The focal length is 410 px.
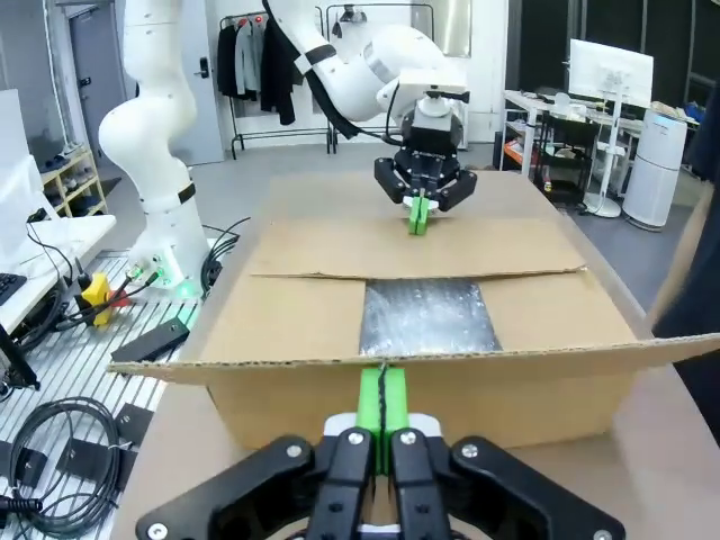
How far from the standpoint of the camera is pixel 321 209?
737 mm

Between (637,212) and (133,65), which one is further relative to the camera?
(637,212)

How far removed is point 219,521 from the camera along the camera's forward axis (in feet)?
0.257

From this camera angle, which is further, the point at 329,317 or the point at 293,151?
the point at 293,151

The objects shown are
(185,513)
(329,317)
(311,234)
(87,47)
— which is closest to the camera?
(185,513)

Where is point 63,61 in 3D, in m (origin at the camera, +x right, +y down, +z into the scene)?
(-2.627, -1.945, 2.446)

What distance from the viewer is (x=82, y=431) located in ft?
1.608

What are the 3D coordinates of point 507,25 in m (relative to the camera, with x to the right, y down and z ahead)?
(1.518, -2.639, 3.352)

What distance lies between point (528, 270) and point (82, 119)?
4.956 m

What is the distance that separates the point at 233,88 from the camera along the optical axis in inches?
137.14

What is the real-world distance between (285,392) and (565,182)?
3.069 metres

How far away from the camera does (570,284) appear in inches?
13.88

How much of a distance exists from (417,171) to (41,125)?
3445mm

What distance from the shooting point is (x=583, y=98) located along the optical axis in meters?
2.690

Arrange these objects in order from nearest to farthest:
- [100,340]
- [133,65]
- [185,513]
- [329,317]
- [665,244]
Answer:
[185,513] → [329,317] → [133,65] → [100,340] → [665,244]

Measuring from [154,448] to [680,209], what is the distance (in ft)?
13.325

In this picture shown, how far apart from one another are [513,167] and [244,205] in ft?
7.280

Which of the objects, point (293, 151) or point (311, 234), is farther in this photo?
point (293, 151)

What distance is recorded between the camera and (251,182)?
10.567 ft

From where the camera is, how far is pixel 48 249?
2.746ft

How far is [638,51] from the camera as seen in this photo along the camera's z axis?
3.235 meters

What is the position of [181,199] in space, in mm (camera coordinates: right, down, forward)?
(-349, -159, 720)

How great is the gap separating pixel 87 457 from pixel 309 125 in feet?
12.903
